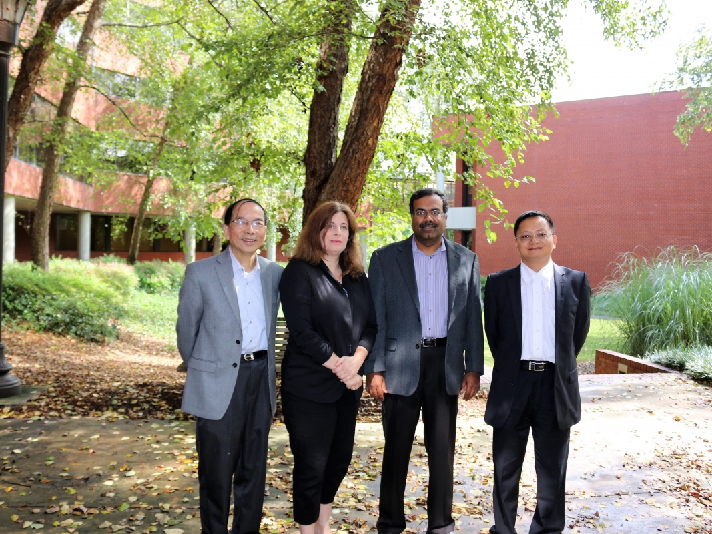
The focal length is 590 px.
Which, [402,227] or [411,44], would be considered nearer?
[411,44]

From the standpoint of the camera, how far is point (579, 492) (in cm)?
455

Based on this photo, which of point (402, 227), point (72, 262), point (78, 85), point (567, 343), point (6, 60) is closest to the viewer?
point (567, 343)

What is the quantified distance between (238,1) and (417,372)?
1017 centimetres

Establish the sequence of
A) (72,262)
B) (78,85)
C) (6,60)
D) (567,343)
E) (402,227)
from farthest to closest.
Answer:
(72,262)
(78,85)
(402,227)
(6,60)
(567,343)

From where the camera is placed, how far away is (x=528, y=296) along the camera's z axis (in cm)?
361

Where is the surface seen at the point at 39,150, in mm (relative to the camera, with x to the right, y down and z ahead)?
(-12526, -4614, 23708)

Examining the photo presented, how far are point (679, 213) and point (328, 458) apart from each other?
91.9ft

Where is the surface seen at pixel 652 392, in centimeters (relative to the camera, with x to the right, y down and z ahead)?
(405, 171, 800)

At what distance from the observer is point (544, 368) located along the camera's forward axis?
351cm

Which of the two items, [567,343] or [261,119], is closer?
[567,343]

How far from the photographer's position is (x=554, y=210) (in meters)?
29.1

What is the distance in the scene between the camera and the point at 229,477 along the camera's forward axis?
10.8 feet

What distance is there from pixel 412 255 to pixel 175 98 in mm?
12523

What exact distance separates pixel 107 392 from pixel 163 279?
55.0 feet

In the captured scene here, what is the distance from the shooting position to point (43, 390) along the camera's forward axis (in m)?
7.60

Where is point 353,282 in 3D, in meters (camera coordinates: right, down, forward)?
(-0.02, 0.09, 3.50)

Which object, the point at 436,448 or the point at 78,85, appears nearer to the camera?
the point at 436,448

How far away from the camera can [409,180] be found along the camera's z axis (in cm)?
922

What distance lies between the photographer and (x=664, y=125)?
26802 mm

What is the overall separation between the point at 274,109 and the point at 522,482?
9184 mm

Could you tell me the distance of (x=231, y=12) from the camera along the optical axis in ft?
44.7

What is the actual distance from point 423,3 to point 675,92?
74.9ft
